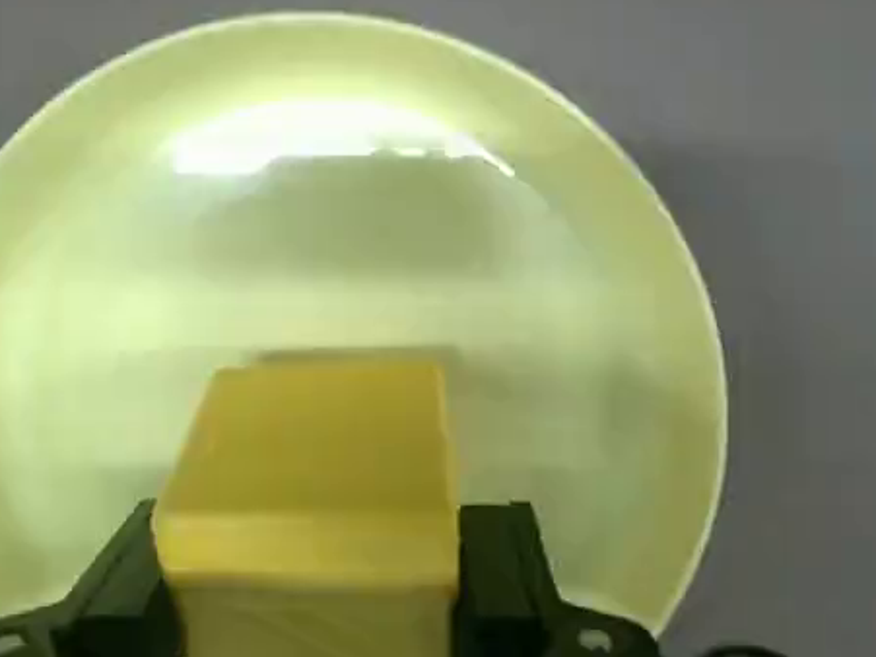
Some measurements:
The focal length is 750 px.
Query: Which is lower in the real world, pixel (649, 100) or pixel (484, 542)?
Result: Pixel (649, 100)
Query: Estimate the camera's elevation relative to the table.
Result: 180mm
